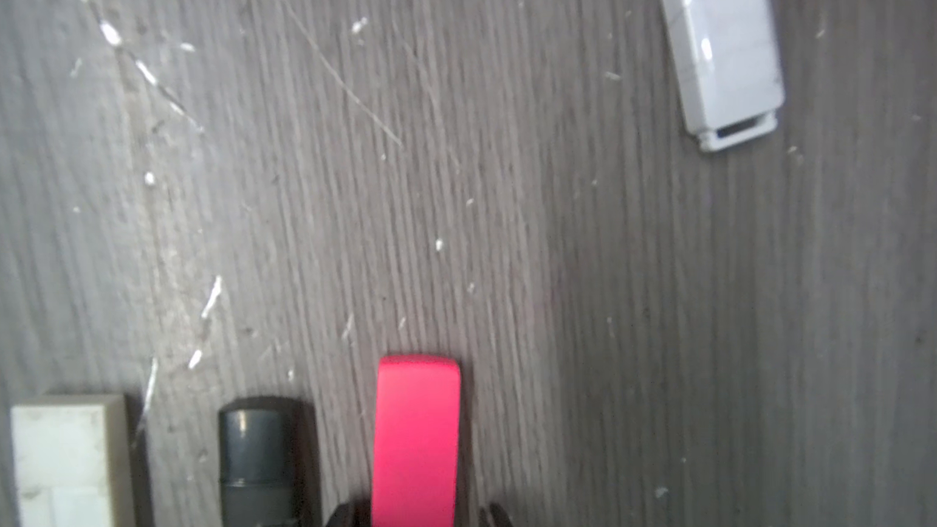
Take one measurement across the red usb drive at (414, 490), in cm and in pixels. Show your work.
Physical span ≈ 1.7 cm
Opposite edges: (372, 488), (455, 492)
Span in pixels = √((455 - 372)² + (492 - 488)²) = 83 px
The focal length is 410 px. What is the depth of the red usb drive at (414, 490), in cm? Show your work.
Distance = focal length × physical span / span in pixels = 410 × 1.7 / 83 = 8.4 cm
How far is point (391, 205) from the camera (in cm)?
8.8
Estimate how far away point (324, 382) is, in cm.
9.2
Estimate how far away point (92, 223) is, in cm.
8.4
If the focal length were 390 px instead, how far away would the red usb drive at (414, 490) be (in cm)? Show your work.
Distance = focal length × physical span / span in pixels = 390 × 1.7 / 83 = 8.0 cm
